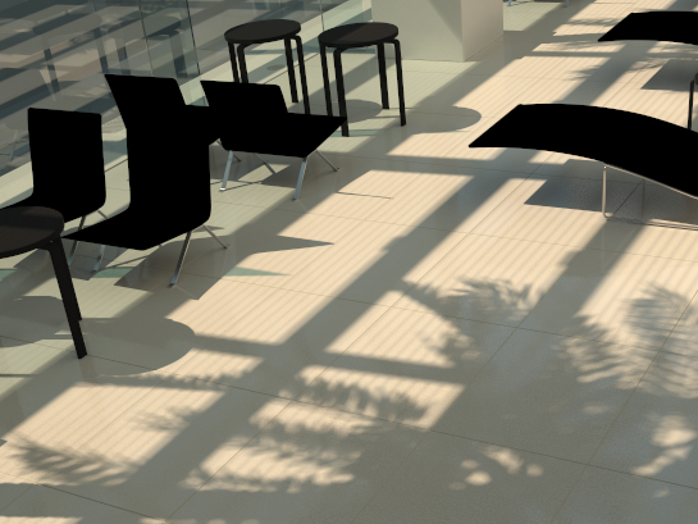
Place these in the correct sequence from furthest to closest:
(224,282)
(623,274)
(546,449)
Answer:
1. (224,282)
2. (623,274)
3. (546,449)

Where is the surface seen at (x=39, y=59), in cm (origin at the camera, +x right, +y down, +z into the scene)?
(-238, -153, 887)

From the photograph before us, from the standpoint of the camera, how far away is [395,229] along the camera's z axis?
7.88 meters

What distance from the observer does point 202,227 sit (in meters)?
7.68

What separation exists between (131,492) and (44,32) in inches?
186

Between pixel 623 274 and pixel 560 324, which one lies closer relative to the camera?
pixel 560 324

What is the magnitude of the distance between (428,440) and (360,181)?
12.0ft

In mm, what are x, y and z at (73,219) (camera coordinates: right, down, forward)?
(-1914, -283, 7875)

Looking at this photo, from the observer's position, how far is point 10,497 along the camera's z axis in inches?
212

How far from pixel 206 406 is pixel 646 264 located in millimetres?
2897

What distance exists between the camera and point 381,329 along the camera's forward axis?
658 cm

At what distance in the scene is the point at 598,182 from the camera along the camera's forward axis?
828cm

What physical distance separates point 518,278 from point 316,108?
413 cm

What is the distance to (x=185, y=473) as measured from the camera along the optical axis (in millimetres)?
5428

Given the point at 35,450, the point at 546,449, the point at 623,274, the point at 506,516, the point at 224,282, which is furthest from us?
the point at 224,282

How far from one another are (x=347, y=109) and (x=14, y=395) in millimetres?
5037

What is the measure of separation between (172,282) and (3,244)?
1.38 meters

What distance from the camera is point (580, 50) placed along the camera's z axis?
1139 cm

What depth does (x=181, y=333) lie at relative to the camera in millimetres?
6793

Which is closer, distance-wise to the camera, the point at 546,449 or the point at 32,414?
the point at 546,449

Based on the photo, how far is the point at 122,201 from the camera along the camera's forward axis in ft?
29.3

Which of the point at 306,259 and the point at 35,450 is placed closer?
the point at 35,450

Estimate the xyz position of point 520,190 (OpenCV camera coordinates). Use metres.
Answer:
(1.25, -0.51, 8.30)
